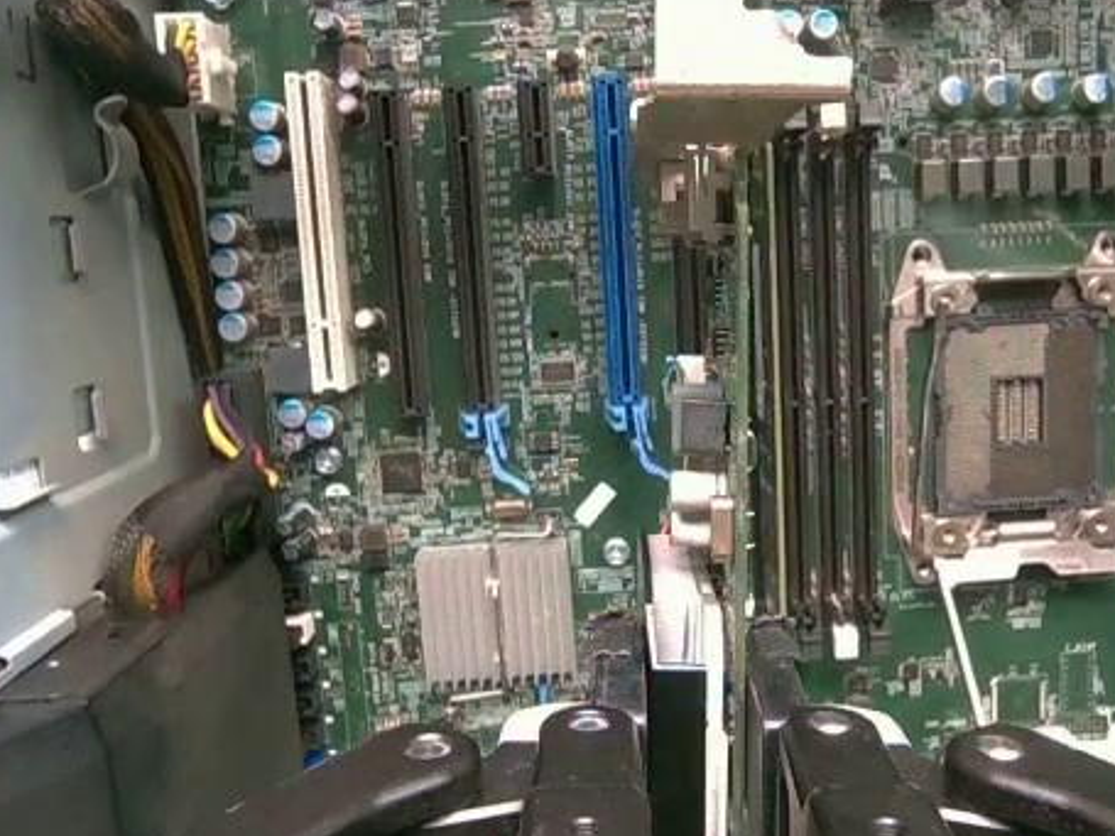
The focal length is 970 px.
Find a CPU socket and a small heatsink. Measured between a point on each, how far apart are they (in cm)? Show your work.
CPU socket: at (1020, 398), depth ≈ 28.7 cm
Small heatsink: at (493, 616), depth ≈ 28.3 cm
Offset in the image plane ≈ 16.9 cm
Depth offset = 28.7 - 28.3 = 0.4 cm
Total distance = √(offset in the image plane² + depth offset²) = √(16.9² + 0.4²) = 16.9 cm
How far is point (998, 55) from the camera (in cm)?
27.5
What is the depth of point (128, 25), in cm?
20.5
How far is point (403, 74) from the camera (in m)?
0.269
